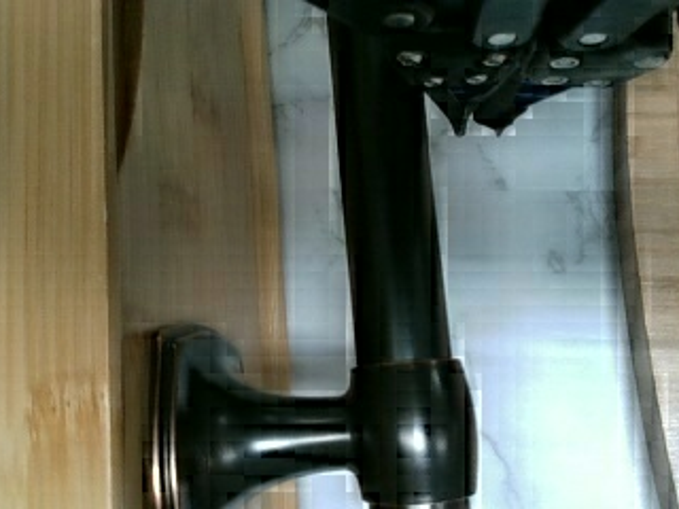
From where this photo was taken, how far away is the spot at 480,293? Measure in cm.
21.4

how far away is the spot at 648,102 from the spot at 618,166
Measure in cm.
2.2

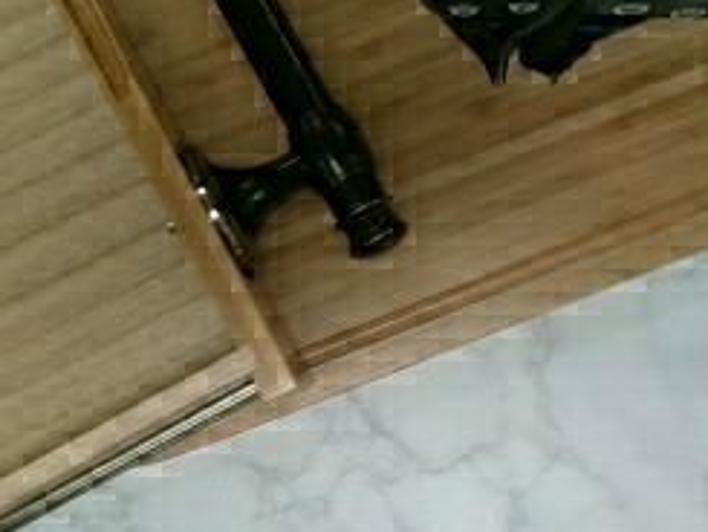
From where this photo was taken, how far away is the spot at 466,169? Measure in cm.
39.7

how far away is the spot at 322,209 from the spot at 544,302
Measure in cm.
10.6

